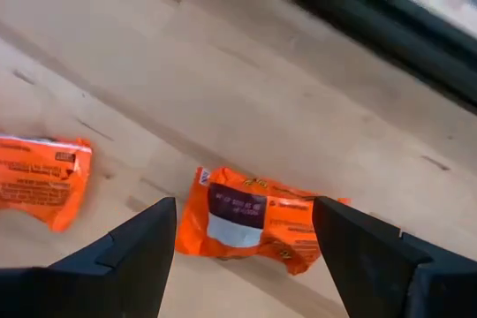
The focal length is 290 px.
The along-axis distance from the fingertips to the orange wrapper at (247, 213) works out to eighteen millimetres.
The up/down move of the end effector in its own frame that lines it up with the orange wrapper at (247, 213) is twelve millimetres down.
